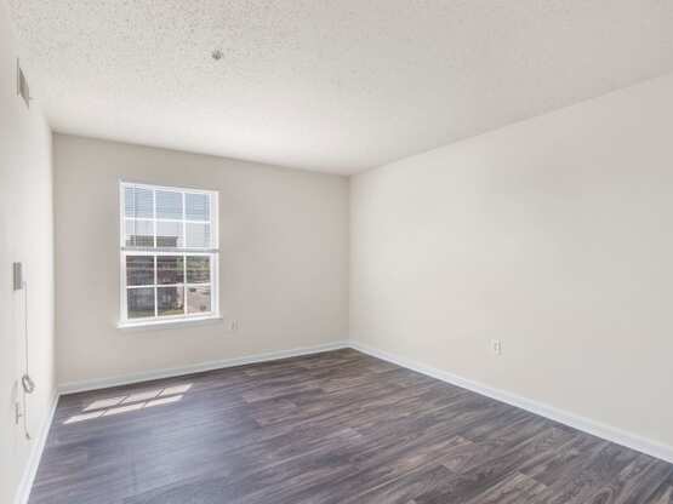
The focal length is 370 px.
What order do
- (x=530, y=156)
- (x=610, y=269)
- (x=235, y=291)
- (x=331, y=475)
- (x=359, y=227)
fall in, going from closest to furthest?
(x=331, y=475) < (x=610, y=269) < (x=530, y=156) < (x=235, y=291) < (x=359, y=227)

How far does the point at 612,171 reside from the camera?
2.75 m

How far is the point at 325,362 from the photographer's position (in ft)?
15.1

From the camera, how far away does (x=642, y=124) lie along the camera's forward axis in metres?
2.62

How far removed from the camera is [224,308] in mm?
4389

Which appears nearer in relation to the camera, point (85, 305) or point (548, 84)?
point (548, 84)

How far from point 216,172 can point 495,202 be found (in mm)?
3072

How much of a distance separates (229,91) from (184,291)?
8.00 ft

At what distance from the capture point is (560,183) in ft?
10.00

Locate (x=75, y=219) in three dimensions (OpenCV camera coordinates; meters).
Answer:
(-2.56, -0.31, 3.57)

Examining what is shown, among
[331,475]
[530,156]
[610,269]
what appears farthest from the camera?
[530,156]

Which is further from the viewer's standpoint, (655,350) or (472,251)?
(472,251)

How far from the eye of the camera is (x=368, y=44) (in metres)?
2.15

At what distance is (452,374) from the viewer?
390 centimetres

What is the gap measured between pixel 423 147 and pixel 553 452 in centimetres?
298

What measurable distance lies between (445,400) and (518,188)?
2.04 m

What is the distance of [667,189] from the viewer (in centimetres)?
250

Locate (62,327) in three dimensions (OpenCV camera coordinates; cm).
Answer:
(-264, 73, 349)

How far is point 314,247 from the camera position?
16.8 feet

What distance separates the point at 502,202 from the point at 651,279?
49.6 inches

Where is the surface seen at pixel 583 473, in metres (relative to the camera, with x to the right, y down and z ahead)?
(1.54, 1.38, 2.34)

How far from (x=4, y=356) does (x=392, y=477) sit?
7.10 feet

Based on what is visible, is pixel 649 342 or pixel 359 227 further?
pixel 359 227
